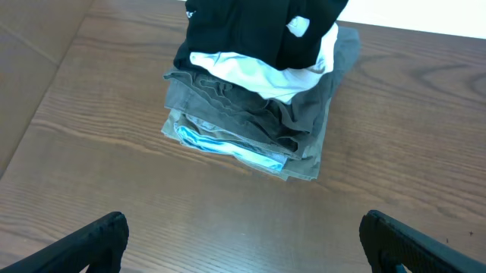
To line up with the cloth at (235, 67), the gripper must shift left.
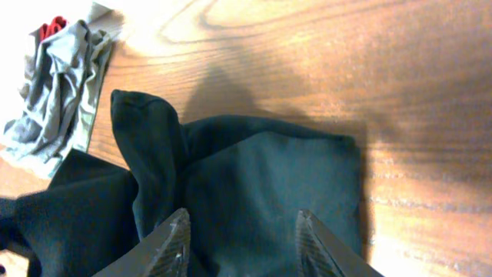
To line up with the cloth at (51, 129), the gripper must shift left.
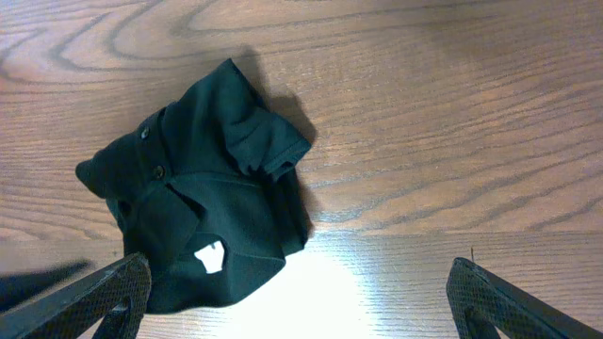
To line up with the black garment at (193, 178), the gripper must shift left.
